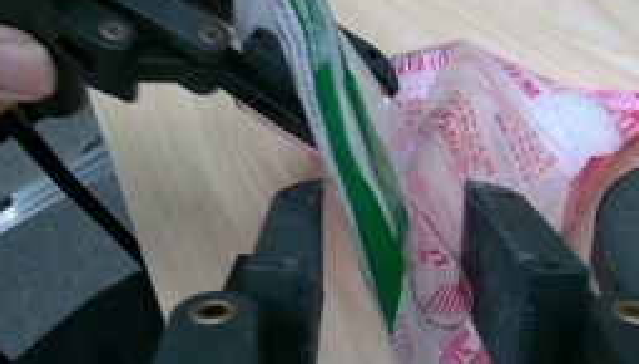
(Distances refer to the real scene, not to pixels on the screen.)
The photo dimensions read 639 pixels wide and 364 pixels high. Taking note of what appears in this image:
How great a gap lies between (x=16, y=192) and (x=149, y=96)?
1.222m

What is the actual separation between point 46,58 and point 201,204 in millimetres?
133

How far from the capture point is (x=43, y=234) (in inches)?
49.25

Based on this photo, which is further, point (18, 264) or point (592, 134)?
point (18, 264)

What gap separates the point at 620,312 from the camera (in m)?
0.069

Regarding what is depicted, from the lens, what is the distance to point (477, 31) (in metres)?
0.278

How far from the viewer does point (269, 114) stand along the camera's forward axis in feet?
0.491

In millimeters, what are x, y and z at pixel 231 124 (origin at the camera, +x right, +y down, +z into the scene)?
(-46, -31, 295)

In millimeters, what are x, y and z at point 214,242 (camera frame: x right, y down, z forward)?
(-47, 27, 250)

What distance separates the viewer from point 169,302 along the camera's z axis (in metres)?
0.238

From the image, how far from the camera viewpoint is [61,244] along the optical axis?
1.217 meters

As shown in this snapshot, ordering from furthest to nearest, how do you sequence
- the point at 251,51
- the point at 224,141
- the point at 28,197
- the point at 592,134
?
the point at 28,197, the point at 224,141, the point at 592,134, the point at 251,51

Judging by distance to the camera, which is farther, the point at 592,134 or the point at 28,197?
the point at 28,197

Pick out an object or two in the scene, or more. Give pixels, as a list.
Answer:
- bag (519, 129)

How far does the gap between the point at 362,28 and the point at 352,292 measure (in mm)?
161

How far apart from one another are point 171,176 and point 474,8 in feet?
0.600

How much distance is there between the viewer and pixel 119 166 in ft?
0.992

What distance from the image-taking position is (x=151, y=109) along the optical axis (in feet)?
1.064
